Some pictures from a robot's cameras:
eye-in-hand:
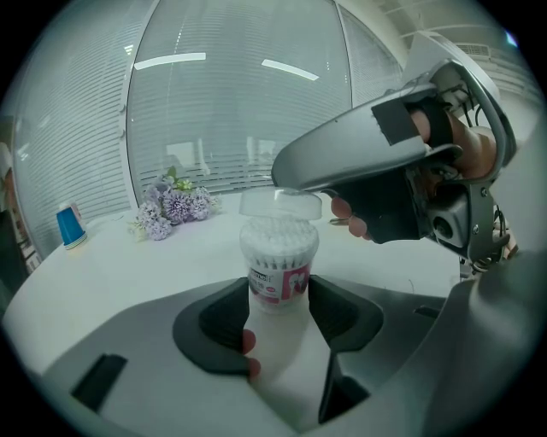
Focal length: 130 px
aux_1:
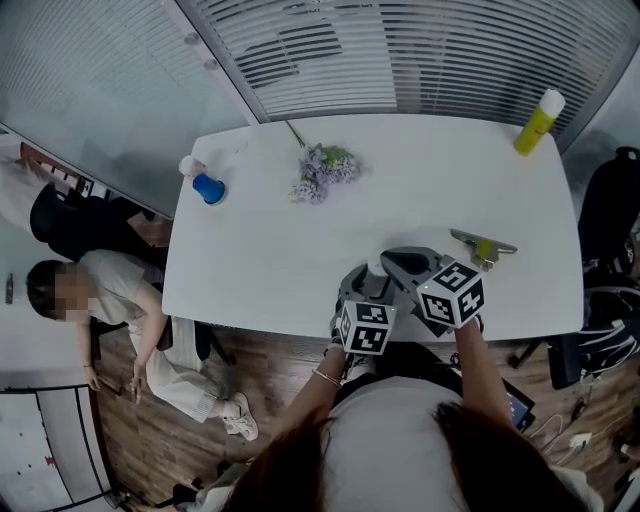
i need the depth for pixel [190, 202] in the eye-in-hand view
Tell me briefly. Depth: 24.0 centimetres.
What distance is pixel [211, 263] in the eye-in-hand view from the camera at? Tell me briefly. 15.3 centimetres or so.
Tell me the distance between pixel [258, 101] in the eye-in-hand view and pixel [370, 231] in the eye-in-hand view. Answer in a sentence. That's roughly 56.8 centimetres.
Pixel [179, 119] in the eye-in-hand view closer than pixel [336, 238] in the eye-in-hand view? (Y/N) N
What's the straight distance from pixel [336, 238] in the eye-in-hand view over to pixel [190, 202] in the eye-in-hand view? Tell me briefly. Roughly 29.1 centimetres.
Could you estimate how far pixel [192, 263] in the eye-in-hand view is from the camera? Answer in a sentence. It's about 14.9 centimetres away.
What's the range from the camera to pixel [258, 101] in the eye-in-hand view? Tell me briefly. 39.8 centimetres, roughly.
